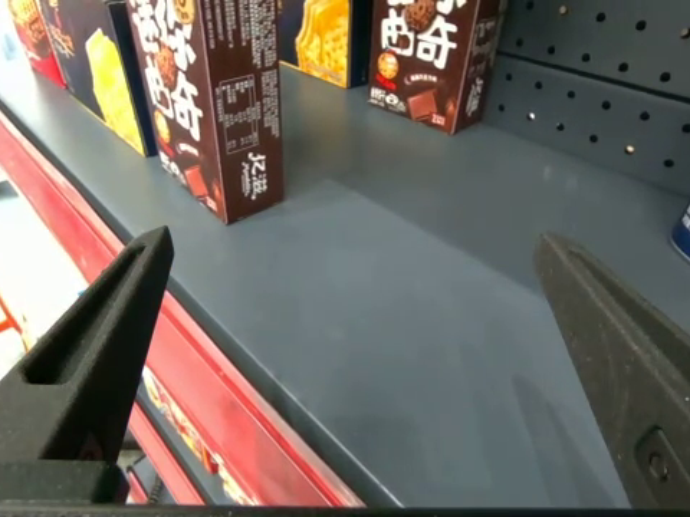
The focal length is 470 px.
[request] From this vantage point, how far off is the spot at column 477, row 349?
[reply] roughly 0.231 meters
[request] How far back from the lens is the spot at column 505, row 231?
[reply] roughly 0.298 meters
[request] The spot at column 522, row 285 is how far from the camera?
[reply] roughly 0.264 meters
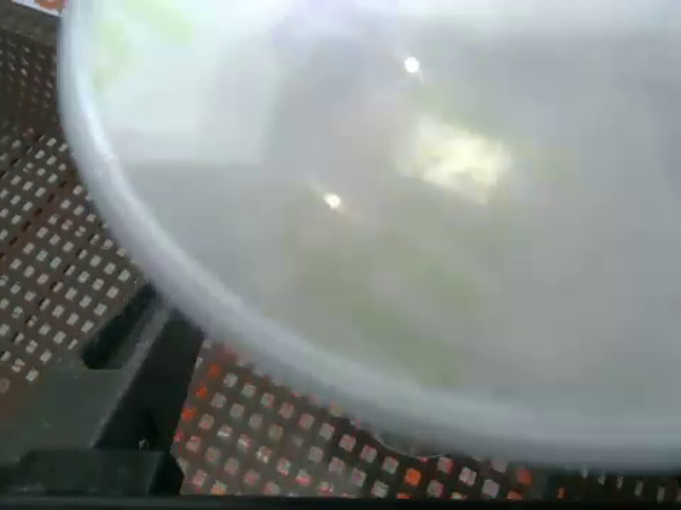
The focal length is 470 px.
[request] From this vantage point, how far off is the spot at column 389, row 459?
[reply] roughly 0.206 meters
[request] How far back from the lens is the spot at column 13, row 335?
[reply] roughly 0.254 meters
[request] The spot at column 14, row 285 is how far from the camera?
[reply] roughly 0.265 meters
